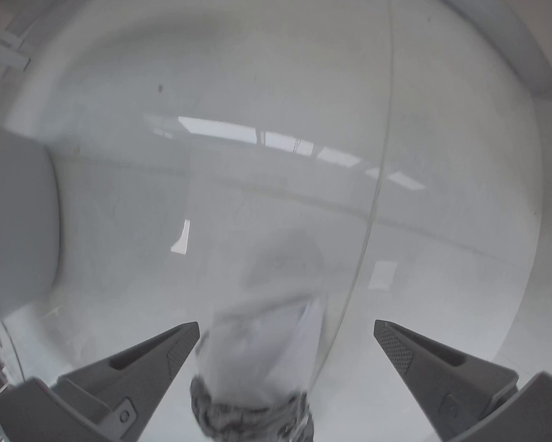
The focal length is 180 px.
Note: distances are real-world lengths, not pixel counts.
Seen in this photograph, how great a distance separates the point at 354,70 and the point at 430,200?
0.142 m

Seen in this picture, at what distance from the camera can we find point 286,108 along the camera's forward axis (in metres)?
0.135

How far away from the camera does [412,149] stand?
0.466ft

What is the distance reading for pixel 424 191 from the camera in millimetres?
145

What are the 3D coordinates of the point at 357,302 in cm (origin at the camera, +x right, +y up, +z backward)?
(7.4, -7.3, -14.9)

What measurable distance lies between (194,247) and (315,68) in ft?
0.596

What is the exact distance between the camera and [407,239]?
5.78 inches

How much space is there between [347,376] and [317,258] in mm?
148

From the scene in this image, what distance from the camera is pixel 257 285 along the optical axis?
0.143 m

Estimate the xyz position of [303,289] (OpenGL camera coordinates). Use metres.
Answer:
(0.022, -0.056, -0.145)

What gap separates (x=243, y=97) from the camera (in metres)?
0.132

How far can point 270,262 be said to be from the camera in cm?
14.2

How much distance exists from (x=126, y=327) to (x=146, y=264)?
0.255 ft

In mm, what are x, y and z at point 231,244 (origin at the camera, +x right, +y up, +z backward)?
(-34, -17, -138)

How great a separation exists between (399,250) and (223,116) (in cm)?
18.9

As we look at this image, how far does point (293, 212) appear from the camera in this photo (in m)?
0.140

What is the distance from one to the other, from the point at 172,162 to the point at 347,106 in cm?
15.0

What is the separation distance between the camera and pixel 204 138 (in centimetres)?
13.1
